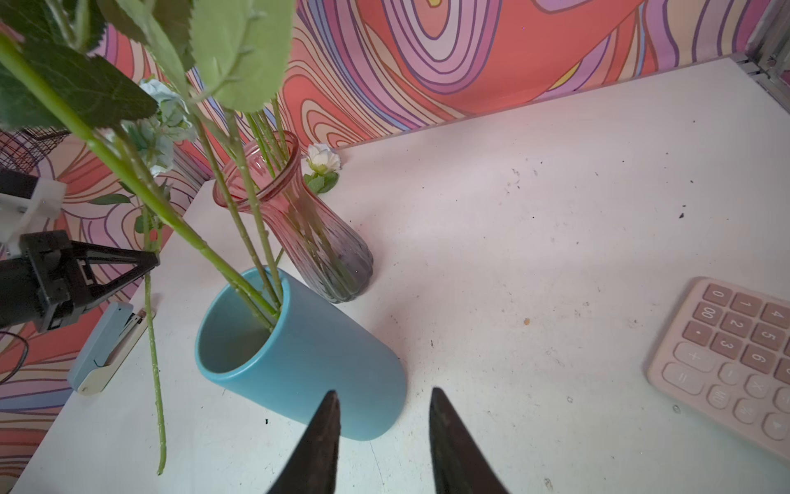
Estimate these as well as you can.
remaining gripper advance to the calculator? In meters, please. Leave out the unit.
0.109
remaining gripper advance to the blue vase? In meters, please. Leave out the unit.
0.074
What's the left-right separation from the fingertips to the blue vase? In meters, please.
left 0.043
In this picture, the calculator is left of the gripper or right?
right
